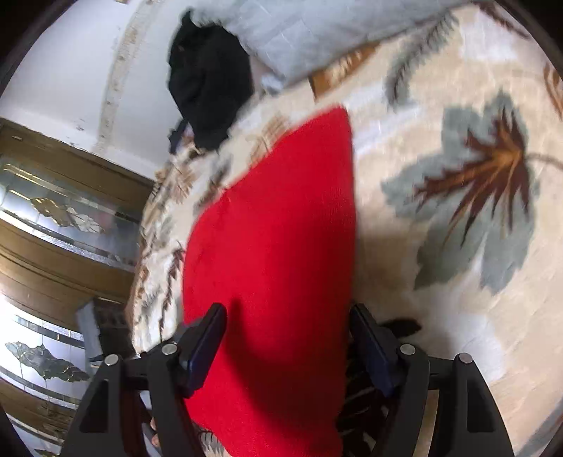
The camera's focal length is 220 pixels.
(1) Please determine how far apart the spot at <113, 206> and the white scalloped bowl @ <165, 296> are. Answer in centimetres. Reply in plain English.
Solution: I'd need a view that shows the white scalloped bowl, and this one doesn't.
